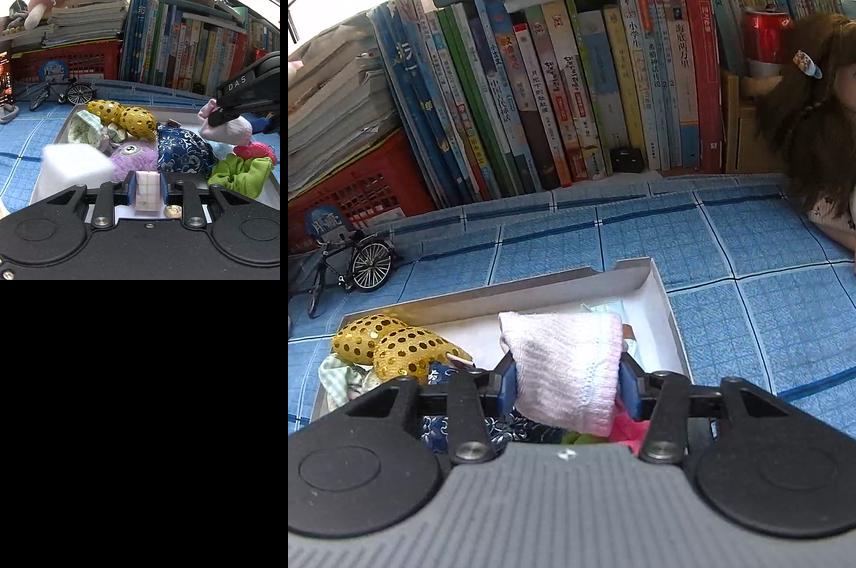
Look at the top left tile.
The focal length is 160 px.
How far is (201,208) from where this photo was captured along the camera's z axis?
0.068 metres

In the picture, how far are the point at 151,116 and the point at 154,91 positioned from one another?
0.220 metres

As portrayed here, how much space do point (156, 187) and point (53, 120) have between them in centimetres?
24.2

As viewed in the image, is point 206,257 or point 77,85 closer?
point 206,257

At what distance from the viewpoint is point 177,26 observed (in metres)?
0.341

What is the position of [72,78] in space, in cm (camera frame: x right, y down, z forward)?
(-17.8, -15.8, 37.0)

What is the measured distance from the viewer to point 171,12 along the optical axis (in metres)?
0.315

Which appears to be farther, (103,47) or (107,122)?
(103,47)

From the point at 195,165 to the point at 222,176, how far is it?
4.2 cm

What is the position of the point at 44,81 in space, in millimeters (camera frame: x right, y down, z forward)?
(-282, -168, 387)

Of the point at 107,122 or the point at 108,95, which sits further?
the point at 108,95

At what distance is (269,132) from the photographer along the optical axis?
153 mm

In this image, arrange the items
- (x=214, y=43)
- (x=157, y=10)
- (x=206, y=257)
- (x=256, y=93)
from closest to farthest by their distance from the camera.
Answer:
(x=206, y=257), (x=256, y=93), (x=157, y=10), (x=214, y=43)

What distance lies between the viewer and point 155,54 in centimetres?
39.1

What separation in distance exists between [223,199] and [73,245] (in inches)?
2.95

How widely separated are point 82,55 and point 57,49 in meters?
0.074

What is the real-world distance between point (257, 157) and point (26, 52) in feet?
1.787

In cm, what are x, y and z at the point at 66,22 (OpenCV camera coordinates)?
(-18.5, -28.4, 28.1)

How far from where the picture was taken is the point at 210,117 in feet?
0.625

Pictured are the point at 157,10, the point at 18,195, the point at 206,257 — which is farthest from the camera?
the point at 157,10

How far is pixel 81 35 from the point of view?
0.305 meters

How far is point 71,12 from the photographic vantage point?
0.876 feet

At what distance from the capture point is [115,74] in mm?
394
